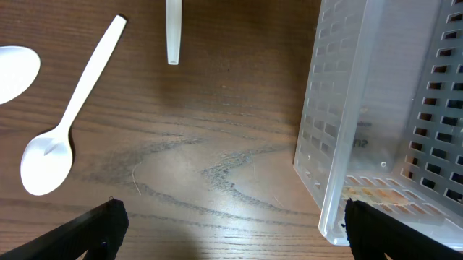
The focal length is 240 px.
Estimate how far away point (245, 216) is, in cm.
22.6
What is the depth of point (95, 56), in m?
0.18
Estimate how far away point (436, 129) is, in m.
0.19
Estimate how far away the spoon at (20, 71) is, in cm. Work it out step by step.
Physical size ≈ 3.5 cm
Edges: (20, 47), (20, 93)
Apparent size = 93 − 47 = 46 px
Depth = focal length × physical size ÷ apparent size = 240 × 3.5 ÷ 46 = 18.3 cm
